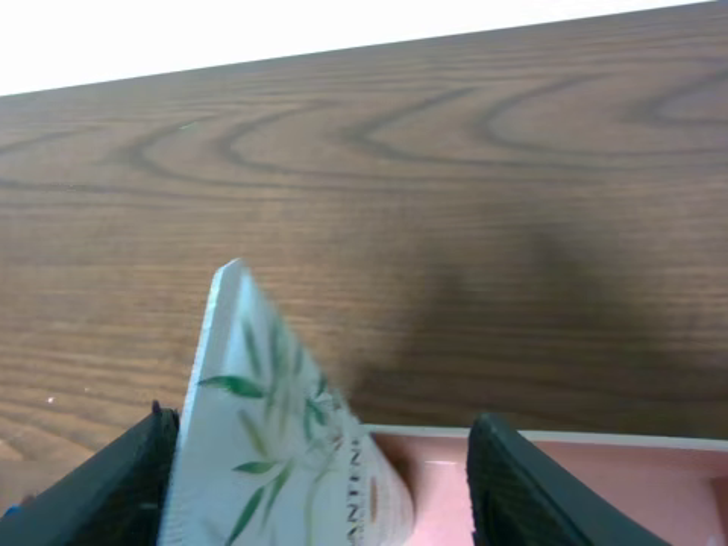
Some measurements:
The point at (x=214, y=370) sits 8 centimeters from the camera.
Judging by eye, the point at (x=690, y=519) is 24 centimeters from the camera.
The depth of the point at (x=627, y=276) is 30 centimeters.
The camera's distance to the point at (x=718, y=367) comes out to 27 centimeters.
